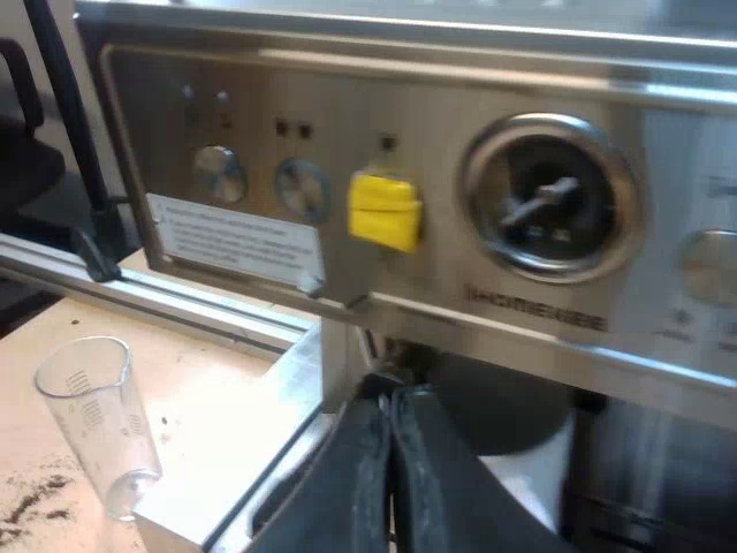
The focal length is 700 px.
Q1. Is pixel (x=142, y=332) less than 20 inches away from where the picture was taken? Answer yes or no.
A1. no

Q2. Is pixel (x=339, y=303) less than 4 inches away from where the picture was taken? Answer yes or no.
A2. no

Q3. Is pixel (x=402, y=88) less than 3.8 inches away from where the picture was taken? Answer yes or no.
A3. no

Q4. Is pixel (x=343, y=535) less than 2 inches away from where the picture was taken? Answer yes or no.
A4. no

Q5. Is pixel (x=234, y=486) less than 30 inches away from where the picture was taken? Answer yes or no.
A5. yes

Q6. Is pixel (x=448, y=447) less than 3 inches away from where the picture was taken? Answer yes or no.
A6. no

